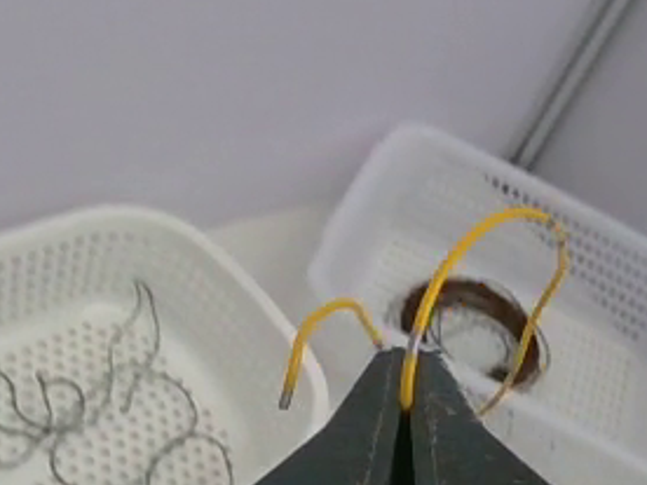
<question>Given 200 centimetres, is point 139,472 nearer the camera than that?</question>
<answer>yes</answer>
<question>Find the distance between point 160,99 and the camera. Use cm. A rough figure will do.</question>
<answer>66 centimetres</answer>
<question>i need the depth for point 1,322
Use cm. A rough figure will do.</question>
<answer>66 centimetres</answer>
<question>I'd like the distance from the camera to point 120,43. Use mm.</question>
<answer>603 millimetres</answer>
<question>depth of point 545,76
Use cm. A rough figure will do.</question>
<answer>93 centimetres</answer>
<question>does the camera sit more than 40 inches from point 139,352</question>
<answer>no</answer>
